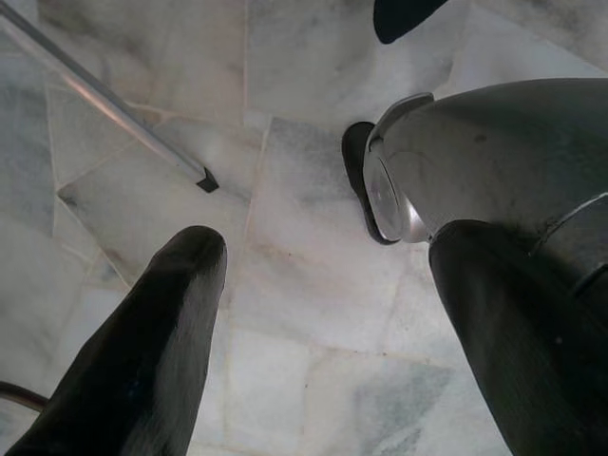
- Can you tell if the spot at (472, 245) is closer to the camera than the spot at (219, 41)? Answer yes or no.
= yes
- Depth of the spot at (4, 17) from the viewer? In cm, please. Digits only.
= 31.6
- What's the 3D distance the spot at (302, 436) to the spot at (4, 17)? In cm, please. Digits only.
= 72.9
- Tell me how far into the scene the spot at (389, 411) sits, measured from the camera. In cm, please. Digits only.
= 68.3
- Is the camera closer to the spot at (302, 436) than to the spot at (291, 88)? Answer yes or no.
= no
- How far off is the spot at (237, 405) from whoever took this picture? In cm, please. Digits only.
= 68.9
